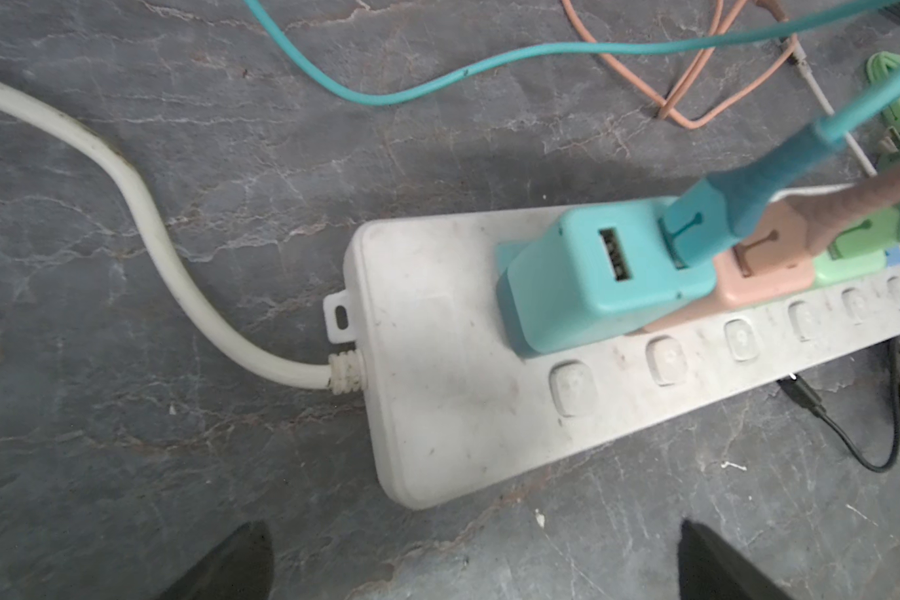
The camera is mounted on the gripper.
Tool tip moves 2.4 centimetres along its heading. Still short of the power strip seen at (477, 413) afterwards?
yes
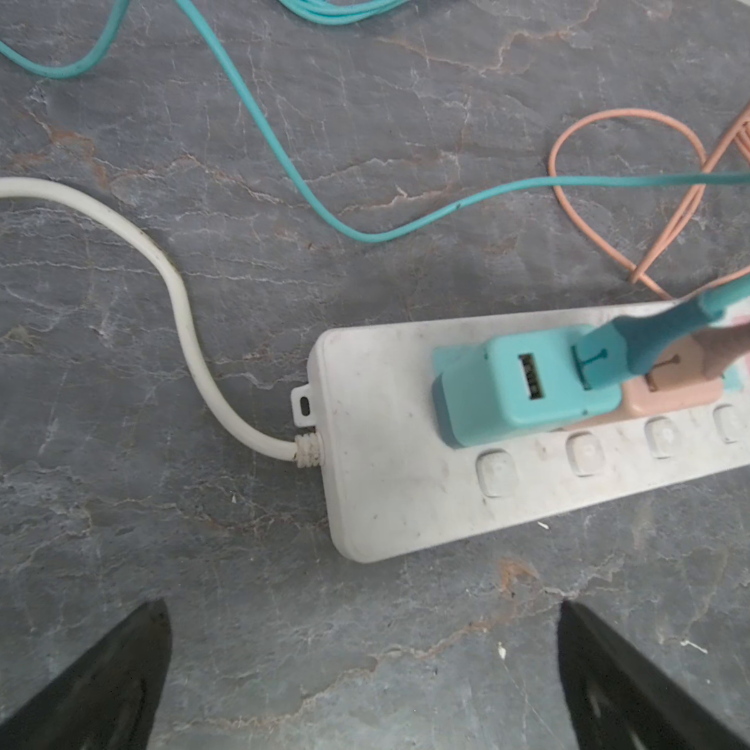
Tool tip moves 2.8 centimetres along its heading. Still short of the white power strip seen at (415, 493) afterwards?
yes
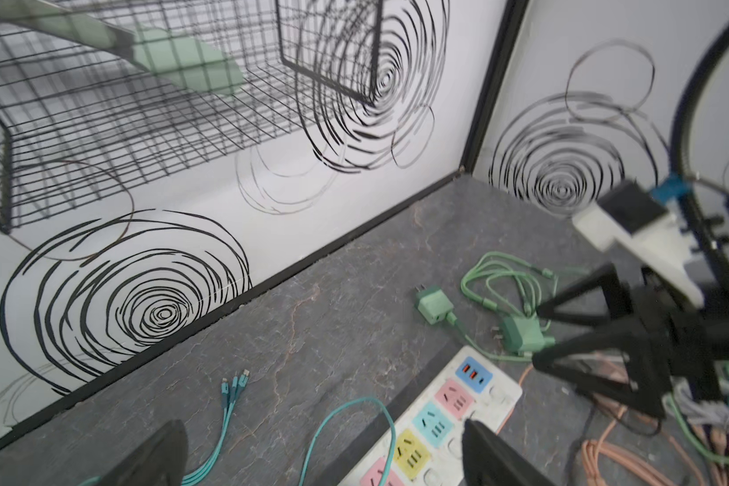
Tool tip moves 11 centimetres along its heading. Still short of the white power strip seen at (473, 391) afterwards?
yes
